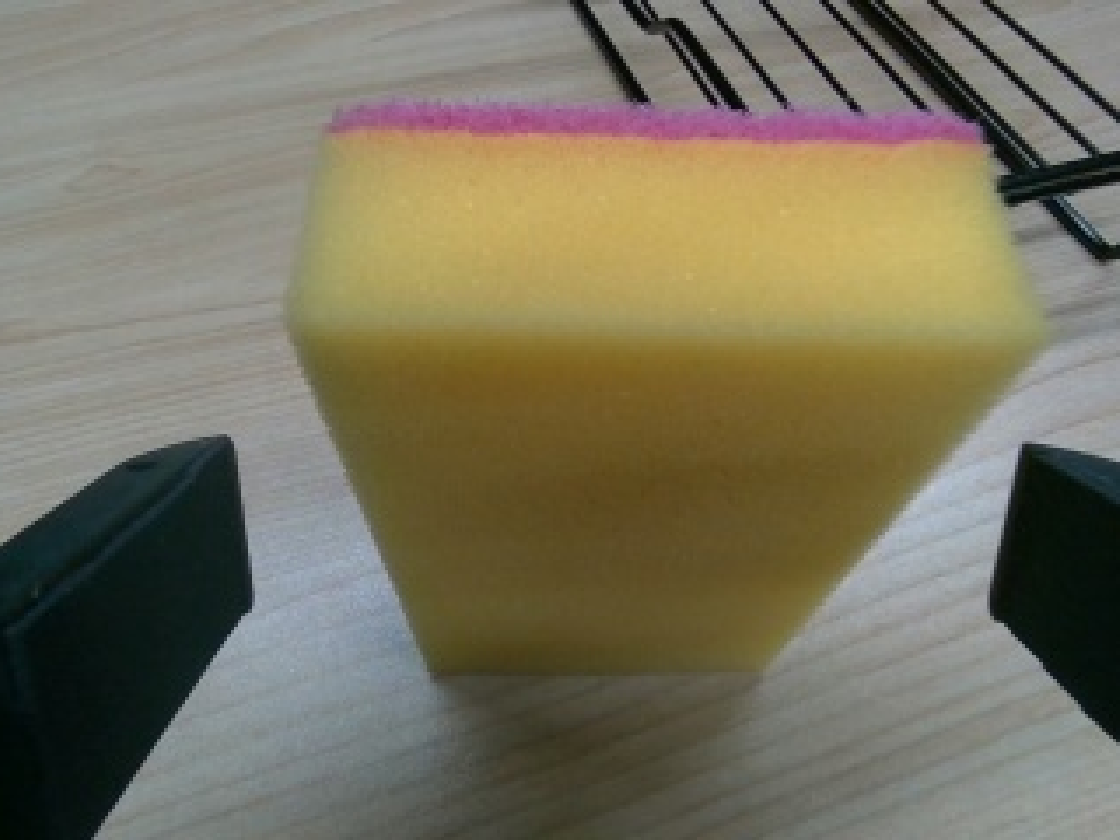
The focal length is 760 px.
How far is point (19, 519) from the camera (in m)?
0.174
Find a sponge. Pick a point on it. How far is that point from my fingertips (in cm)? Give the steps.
Where the fingertips would meet: pixel (607, 471), depth ≈ 11.4 cm
Sponge: pixel (670, 323), depth ≈ 6.9 cm
Forward = object depth − fingertip depth = 6.9 − 11.4 = -4.5 cm
Right of the fingertips ≈ 0.2 cm
Down from the fingertips ≈ -1.6 cm
Distance = √(forward² + right² + down²) = √((-4.5)² + 0.2² + (-1.6)²) = 4.8 cm
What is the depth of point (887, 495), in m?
0.091
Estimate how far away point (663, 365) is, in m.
0.071
